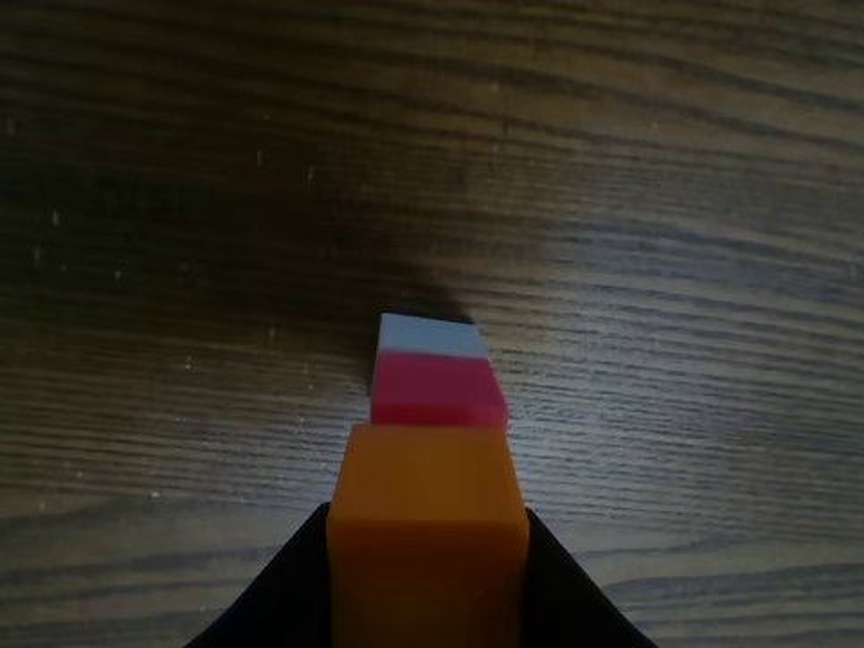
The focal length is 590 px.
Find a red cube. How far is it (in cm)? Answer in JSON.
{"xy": [440, 386], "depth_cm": 11.1}
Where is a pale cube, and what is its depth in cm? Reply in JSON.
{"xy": [431, 337], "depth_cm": 14.1}
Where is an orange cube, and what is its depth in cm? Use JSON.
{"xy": [427, 524], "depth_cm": 7.3}
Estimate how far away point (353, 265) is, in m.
0.152
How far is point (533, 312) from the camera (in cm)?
15.7
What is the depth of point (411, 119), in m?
0.143
